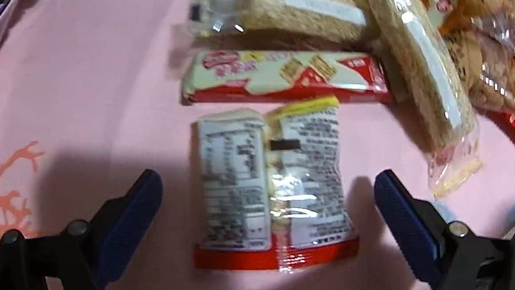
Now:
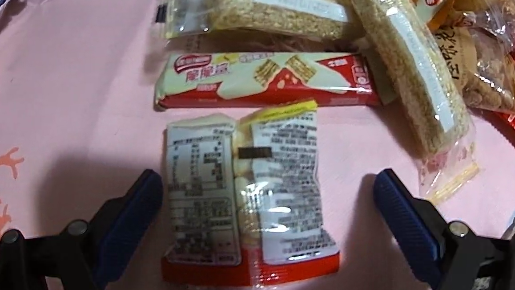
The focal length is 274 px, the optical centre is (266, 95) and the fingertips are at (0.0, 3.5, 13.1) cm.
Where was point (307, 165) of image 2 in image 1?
[330, 156]
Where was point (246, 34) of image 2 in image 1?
[271, 33]
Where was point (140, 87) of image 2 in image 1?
[166, 82]
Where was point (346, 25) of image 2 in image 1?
[364, 28]
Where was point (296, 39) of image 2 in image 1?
[316, 39]
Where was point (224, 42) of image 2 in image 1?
[248, 40]
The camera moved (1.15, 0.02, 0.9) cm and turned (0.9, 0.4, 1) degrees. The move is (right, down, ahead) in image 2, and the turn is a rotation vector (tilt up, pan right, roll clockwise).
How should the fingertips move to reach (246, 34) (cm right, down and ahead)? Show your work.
Match in image 1: (271, 33)
Lens distortion: small
Without the rotation = (271, 33) rotated by (-0.9, -0.4, -1) degrees = (268, 37)
Shift in x = 268 - 246 = 22 px
Pixels from centre = 268 - 266 = 2 px
Depth = (focal length · move right - pixels from centre · move ahead) / shift = (274 · 1.15 - 2 · 0.9) / 22 = (315.1 - 1.8) / 22 = 313.3 / 22 = 14.2 cm
Right of the camera = (x - centre x) · depth / focal length = (246 - 266) · 14.2 / 274 = -1.0 cm
Down from the camera = (y - centre y) · depth / focal length = (34 - 95) · 14.2 / 274 = -3.2 cm
Offset = (right, down, depth) - fingertips = (-1.0, -3.2, 14.2) - (0.0, 3.5, 13.1) = (-1.0, -6.7, 1.1) cm
Between the fingers? no
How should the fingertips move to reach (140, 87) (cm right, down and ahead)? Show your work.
Match in image 1: (166, 82)
Lens distortion: too large to triangulate
Depth by eye ≈ 14.5 cm
Right of the camera ≈ -7.2 cm
Down from the camera ≈ -0.4 cm
Offset = (right, down, depth) - fingertips = (-7.2, -0.4, 14.5) - (0.0, 3.5, 13.1) = (-7.2, -3.9, 1.4) cm
Between the fingers? no
